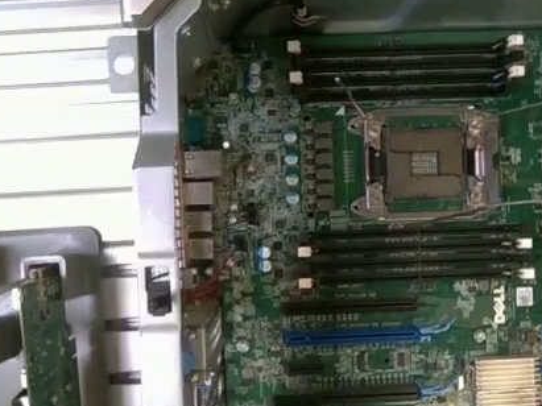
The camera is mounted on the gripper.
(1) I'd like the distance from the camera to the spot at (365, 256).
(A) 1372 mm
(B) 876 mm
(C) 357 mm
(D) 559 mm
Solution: C
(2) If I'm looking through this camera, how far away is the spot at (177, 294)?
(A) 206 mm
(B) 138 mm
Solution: A
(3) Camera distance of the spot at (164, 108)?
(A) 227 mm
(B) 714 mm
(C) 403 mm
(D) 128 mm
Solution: A
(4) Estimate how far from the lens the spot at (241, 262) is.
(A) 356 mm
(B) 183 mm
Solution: A
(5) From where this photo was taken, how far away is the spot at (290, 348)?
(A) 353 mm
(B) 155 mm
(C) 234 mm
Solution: A
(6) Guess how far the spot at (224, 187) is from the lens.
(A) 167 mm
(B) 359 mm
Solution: B
